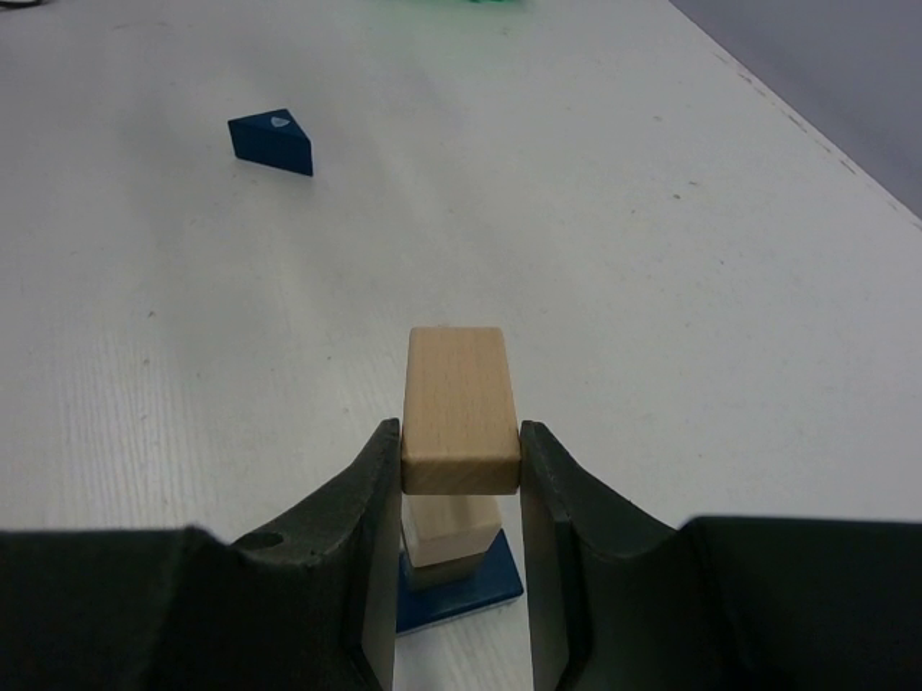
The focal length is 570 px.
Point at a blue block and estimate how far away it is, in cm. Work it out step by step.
Pixel: (267, 137)
Edges: (270, 113), (270, 164)
Span in the image = 164 − 113 = 51 px
Real span ≈ 3.3 cm
Distance from the camera = focal length × real span ÷ span in the image = 570 × 3.3 ÷ 51 = 36.9 cm
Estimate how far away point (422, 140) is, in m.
0.433
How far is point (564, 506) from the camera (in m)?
0.088
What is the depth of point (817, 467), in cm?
31.2
